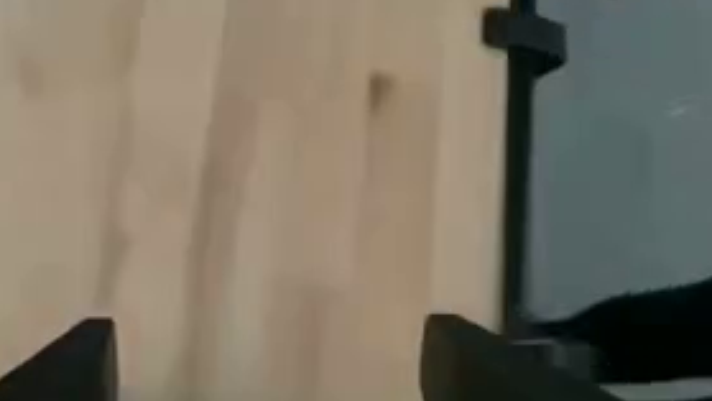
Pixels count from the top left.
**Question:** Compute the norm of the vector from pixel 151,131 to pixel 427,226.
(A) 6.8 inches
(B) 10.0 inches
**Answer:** (A)

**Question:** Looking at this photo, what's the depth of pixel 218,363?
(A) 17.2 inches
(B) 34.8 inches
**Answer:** (A)

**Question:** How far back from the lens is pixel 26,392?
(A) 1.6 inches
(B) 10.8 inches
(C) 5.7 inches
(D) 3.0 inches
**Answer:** (D)

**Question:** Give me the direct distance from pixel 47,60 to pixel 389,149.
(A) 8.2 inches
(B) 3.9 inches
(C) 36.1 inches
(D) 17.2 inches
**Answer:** (A)

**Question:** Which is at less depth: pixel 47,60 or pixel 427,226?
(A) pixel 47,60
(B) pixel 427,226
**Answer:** (A)

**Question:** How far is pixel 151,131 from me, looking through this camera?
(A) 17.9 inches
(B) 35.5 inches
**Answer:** (A)

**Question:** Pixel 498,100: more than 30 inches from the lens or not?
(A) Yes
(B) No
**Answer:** (B)

